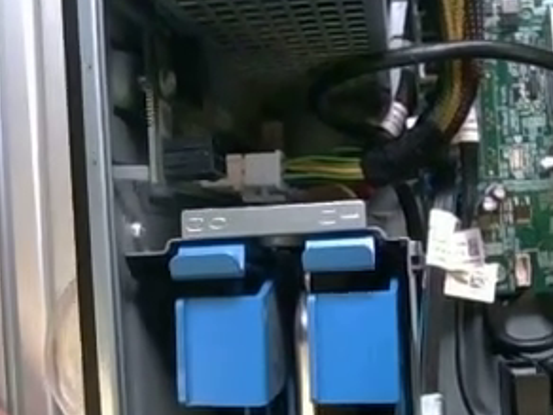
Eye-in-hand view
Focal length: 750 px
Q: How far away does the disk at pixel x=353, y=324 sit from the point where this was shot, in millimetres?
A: Approximately 174 mm
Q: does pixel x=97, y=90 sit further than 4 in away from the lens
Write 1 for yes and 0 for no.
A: 1
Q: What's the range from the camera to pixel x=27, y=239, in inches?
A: Approximately 14 in
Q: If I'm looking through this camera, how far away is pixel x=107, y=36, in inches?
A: Approximately 7 in
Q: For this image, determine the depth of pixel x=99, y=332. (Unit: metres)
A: Approximately 0.17 m
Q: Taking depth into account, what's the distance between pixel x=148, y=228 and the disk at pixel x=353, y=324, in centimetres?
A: Approximately 7 cm
